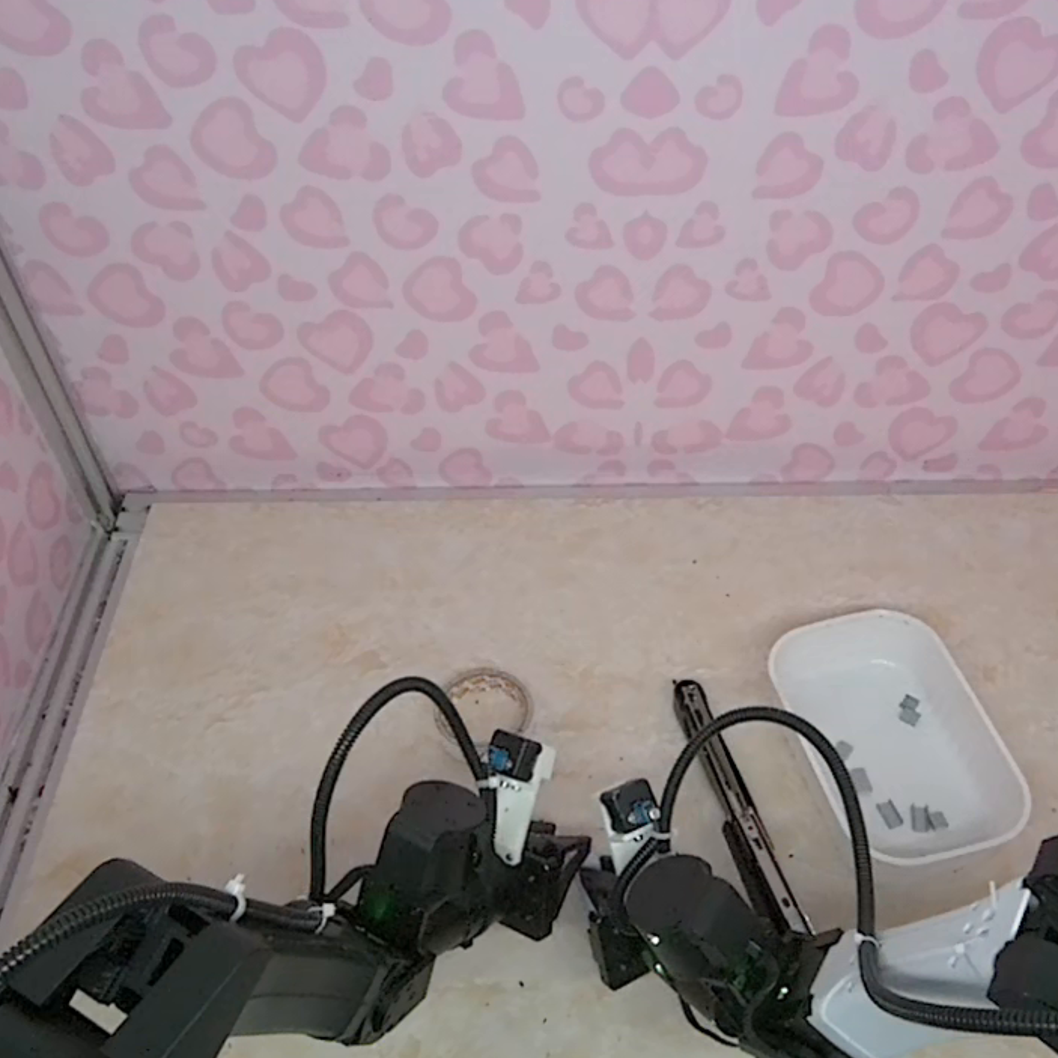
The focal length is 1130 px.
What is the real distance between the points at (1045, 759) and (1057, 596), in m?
0.200
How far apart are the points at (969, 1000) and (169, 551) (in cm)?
93.3
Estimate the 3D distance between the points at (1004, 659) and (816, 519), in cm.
24.7
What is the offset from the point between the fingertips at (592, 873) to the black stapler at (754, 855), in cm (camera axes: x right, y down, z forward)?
13.5, -1.0, 2.1
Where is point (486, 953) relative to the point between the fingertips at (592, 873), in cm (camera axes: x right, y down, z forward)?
-8.5, 6.5, 0.0
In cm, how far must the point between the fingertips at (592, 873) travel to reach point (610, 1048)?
13.2
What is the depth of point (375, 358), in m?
1.139
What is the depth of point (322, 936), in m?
0.636
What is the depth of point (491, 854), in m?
0.829
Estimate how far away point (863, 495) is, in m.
1.247
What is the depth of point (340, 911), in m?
0.748
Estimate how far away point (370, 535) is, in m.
1.216
